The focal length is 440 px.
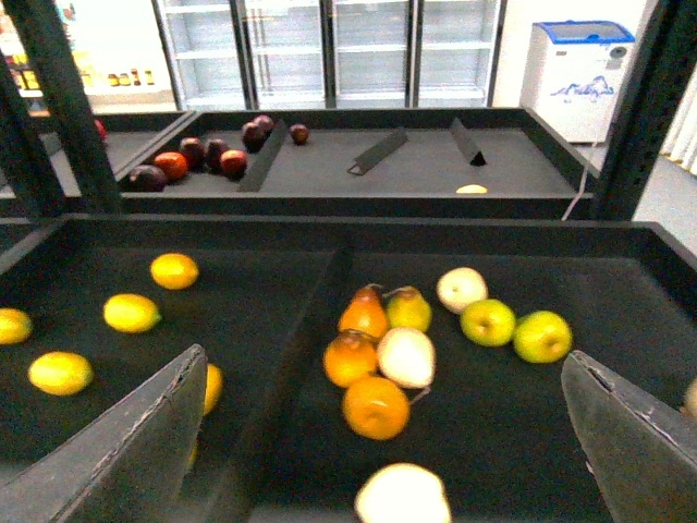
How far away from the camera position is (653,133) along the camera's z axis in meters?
0.765

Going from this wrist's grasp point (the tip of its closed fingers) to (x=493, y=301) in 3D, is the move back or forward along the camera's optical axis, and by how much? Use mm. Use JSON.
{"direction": "forward", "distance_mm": 575}

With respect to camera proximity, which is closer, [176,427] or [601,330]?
[176,427]

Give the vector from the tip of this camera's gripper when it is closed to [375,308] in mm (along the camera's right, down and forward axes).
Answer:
(33, 44, 587)

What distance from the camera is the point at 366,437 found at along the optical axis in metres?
0.545

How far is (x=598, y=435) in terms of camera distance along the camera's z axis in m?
0.087

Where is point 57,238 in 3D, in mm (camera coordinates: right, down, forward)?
(-613, -60, 903)

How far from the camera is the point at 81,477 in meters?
0.062

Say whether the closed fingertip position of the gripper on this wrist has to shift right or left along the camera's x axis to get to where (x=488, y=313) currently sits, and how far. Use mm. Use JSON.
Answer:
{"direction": "right", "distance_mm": 201}

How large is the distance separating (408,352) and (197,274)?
18.67 inches

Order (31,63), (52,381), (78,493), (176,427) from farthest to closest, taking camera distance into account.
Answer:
1. (31,63)
2. (52,381)
3. (176,427)
4. (78,493)

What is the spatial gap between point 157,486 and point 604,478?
0.087 meters

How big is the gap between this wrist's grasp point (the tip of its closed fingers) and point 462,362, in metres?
0.578

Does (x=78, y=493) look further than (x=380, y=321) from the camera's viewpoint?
No

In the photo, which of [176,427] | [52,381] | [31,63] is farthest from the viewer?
[31,63]

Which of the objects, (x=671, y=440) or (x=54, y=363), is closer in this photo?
(x=671, y=440)

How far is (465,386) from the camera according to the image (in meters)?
0.605

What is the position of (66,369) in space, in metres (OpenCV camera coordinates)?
(-0.396, 0.145, 0.604)

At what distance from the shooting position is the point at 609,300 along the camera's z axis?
75.9cm

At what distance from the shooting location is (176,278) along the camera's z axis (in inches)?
32.21

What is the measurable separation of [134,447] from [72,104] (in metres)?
1.038

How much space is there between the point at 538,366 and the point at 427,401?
18.1 centimetres

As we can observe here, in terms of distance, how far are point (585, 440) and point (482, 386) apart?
0.547 meters

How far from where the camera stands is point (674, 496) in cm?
7.0

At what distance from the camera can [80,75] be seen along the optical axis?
2.927 feet

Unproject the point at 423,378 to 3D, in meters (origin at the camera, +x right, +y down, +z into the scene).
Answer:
(0.101, 0.152, 0.590)

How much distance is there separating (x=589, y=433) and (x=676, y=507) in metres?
0.020
